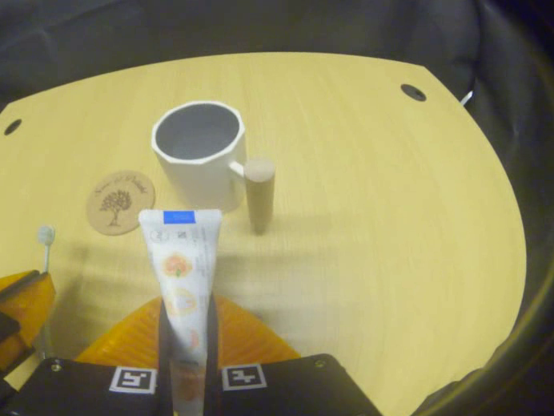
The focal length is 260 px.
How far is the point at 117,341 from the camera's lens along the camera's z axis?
0.081 m

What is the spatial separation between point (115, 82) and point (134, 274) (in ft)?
1.496

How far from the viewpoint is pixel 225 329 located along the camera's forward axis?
4.26 inches

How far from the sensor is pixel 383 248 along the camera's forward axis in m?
0.271

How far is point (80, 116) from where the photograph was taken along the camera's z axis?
0.342 meters

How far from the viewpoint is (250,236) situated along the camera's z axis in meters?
0.266

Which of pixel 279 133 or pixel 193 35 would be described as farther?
pixel 193 35

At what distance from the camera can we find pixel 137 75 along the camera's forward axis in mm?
414

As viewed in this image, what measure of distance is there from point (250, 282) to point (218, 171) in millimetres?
124

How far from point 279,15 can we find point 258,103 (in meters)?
0.276

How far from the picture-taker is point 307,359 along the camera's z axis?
0.081 meters

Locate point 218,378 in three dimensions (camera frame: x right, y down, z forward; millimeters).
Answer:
(-13, 67, 70)

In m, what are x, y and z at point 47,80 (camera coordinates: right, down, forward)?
(-0.591, -0.410, 0.408)

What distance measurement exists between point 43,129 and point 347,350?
62.9 cm

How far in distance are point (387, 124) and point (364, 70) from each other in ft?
0.632

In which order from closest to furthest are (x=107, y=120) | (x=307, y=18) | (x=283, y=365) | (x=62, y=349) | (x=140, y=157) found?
(x=283, y=365) < (x=62, y=349) < (x=140, y=157) < (x=107, y=120) < (x=307, y=18)

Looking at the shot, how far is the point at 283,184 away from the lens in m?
0.300

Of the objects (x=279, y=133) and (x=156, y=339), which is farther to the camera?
(x=279, y=133)

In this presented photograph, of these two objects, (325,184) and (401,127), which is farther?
(401,127)

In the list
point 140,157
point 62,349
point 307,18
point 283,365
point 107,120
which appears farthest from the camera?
point 307,18

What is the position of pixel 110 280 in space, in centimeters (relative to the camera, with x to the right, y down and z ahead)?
(-16.9, 9.3, 22.1)

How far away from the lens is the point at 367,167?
0.324 metres

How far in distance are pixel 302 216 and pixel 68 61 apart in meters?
0.688
